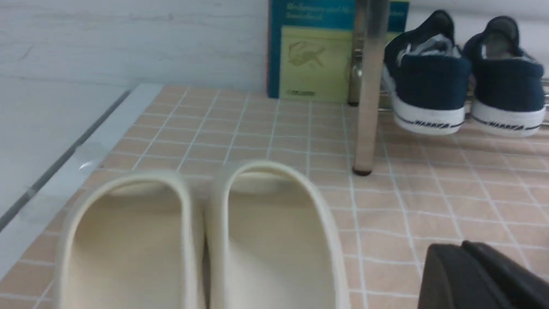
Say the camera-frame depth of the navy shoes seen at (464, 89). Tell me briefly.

Maybe 48.0cm.

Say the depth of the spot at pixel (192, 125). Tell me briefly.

Maybe 69.5cm.

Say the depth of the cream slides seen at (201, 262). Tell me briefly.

Maybe 37.4cm.

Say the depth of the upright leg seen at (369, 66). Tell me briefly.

Maybe 51.2cm.

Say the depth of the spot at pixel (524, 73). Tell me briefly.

Maybe 47.0cm.

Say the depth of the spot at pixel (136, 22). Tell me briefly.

Maybe 79.7cm.

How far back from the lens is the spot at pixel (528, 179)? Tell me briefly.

It's about 58.7cm away.

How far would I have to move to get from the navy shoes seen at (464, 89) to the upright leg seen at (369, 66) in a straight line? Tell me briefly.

Around 9.5cm.

